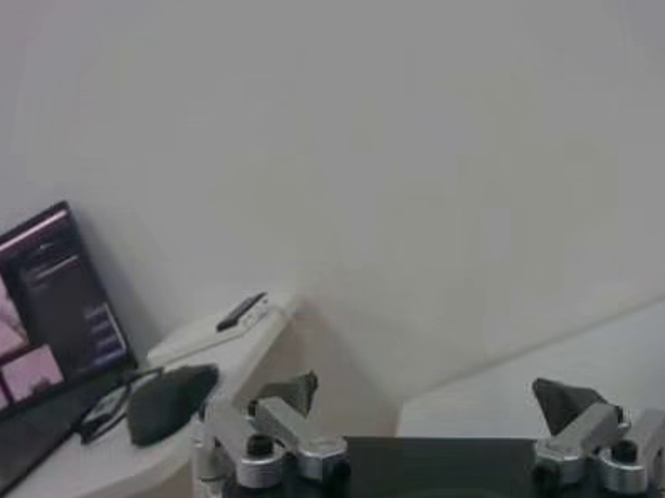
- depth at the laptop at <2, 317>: 85 centimeters.
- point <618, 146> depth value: 60 centimeters.
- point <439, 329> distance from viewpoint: 72 centimeters.
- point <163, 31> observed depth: 70 centimeters.
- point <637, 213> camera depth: 61 centimeters.
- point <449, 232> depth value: 68 centimeters.
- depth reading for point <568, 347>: 65 centimeters.
